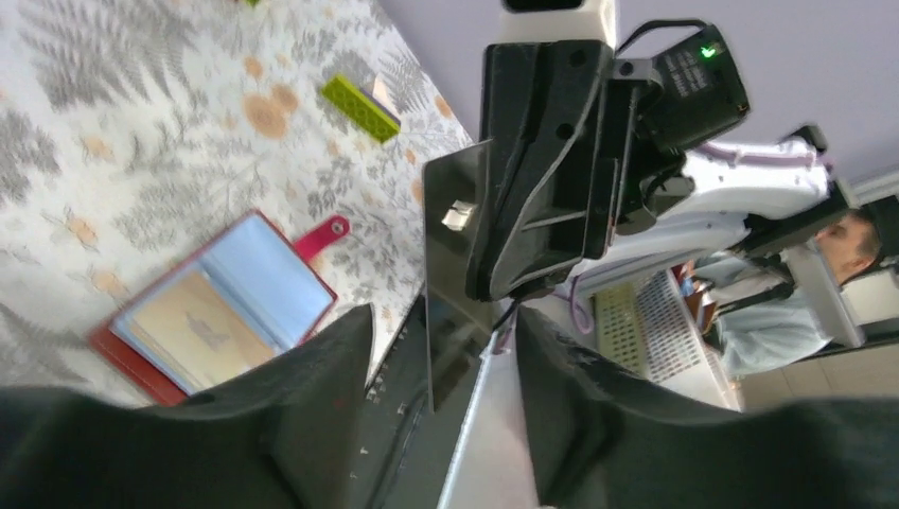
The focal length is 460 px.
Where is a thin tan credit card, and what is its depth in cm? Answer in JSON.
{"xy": [200, 334], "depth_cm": 29.7}
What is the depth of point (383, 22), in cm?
68.2
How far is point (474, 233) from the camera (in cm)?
16.4
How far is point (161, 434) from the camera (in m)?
0.05
